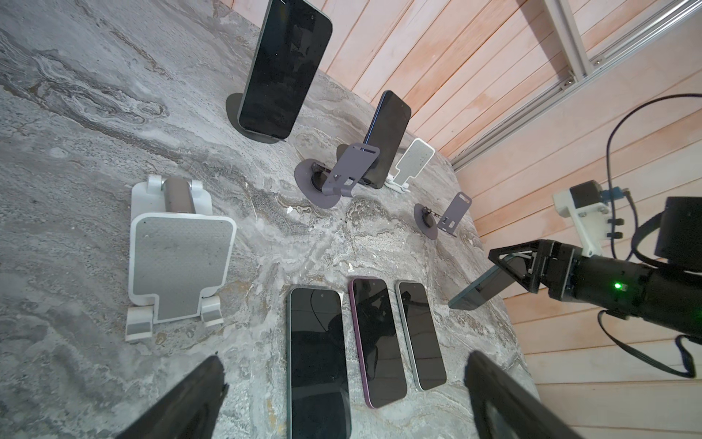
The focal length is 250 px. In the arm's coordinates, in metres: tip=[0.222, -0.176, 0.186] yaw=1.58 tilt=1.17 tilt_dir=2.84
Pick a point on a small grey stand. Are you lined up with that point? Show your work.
Small grey stand: at (269, 139)
Spot straight below the gripper: (218, 391)
Error right in the picture ≈ -0.010 m, after correcting for the viewing angle (in raw pixels, the point is right of the landing spot)
Error up in the picture ≈ 0.295 m
Picture right, in the arm's axes = (cos(yaw), sin(yaw)) = (cos(1.58), sin(1.58)) = (-0.009, 1.000)
Picture up, in the arm's axes = (-sin(yaw), cos(yaw)) = (-1.000, -0.009)
Move = error right · picture right + error up · picture up = -0.010 · (-0.009, 1.000) + 0.295 · (-1.000, -0.009) = (-0.295, -0.013) m
New position = tip + move = (0.222, -0.176) + (-0.295, -0.013) = (-0.073, -0.189) m
Length of the move = √((-0.295)² + (-0.013)²) = 0.295 m
Lined up (within 0.02 m)? 0.295 ≥ 0.02, so no
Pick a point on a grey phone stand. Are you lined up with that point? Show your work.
Grey phone stand: at (325, 192)
Spot straight below the gripper: (218, 391)
Error right in the picture ≈ 0.076 m
Error up in the picture ≈ 0.224 m
Picture right, in the arm's axes = (cos(yaw), sin(yaw)) = (cos(1.58), sin(1.58)) = (-0.009, 1.000)
Picture up, in the arm's axes = (-sin(yaw), cos(yaw)) = (-1.000, -0.009)
Move = error right · picture right + error up · picture up = 0.076 · (-0.009, 1.000) + 0.224 · (-1.000, -0.009) = (-0.225, 0.074) m
New position = tip + move = (0.222, -0.176) + (-0.225, 0.074) = (-0.003, -0.102) m
Length of the move = √((-0.225)² + 0.074²) = 0.237 m
Lined up (within 0.02 m)? 0.237 ≥ 0.02, so no
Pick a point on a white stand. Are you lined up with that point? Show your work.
White stand: at (181, 246)
Spot straight below the gripper: (218, 391)
Error right in the picture ≈ -0.064 m
Error up in the picture ≈ 0.081 m
Picture right, in the arm's axes = (cos(yaw), sin(yaw)) = (cos(1.58), sin(1.58)) = (-0.009, 1.000)
Picture up, in the arm's axes = (-sin(yaw), cos(yaw)) = (-1.000, -0.009)
Move = error right · picture right + error up · picture up = -0.064 · (-0.009, 1.000) + 0.081 · (-1.000, -0.009) = (-0.080, -0.065) m
New position = tip + move = (0.222, -0.176) + (-0.080, -0.065) = (0.142, -0.241) m
Length of the move = √((-0.080)² + (-0.065)²) = 0.103 m
Lined up (within 0.02 m)? 0.103 ≥ 0.02, so no
